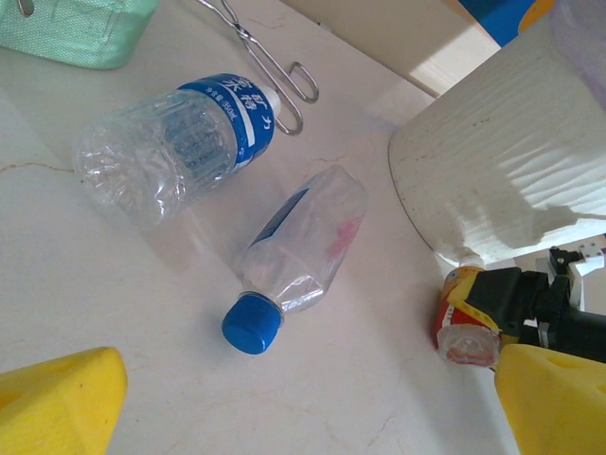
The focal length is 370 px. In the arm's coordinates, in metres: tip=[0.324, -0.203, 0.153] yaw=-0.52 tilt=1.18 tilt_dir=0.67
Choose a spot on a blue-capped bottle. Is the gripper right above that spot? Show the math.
Blue-capped bottle: at (303, 242)
Where the gripper would land: (123, 416)
Offset right in the image ≈ 0.070 m
Offset up in the image ≈ 0.103 m
Image right, in the arm's axes = (cos(yaw), sin(yaw)) = (cos(-0.52), sin(-0.52)) = (0.868, -0.497)
Image up, in the arm's axes = (-sin(yaw), cos(yaw)) = (0.497, 0.868)
Move = offset right × image right + offset up × image up = 0.070 × (0.868, -0.497) + 0.103 × (0.497, 0.868) = (0.112, 0.055) m
New position = tip + move = (0.324, -0.203) + (0.112, 0.055) = (0.436, -0.148) m
Distance to move = √(0.112² + 0.055²) = 0.125 m
Lined up (within 0.02 m)? 0.125 ≥ 0.02, so no
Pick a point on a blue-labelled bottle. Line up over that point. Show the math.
Blue-labelled bottle: at (170, 142)
Where the gripper would land: (123, 416)
Offset right in the image ≈ -0.029 m (measured parallel to the ground, though from here the point appears right of the landing spot)
Offset up in the image ≈ 0.116 m
Image right, in the arm's axes = (cos(yaw), sin(yaw)) = (cos(-0.52), sin(-0.52)) = (0.868, -0.497)
Image up, in the arm's axes = (-sin(yaw), cos(yaw)) = (0.497, 0.868)
Move = offset right × image right + offset up × image up = -0.029 × (0.868, -0.497) + 0.116 × (0.497, 0.868) = (0.032, 0.115) m
New position = tip + move = (0.324, -0.203) + (0.032, 0.115) = (0.356, -0.088) m
Distance to move = √(0.032² + 0.115²) = 0.119 m
Lined up before the move (within 0.02 m)? 0.119 ≥ 0.02, so no
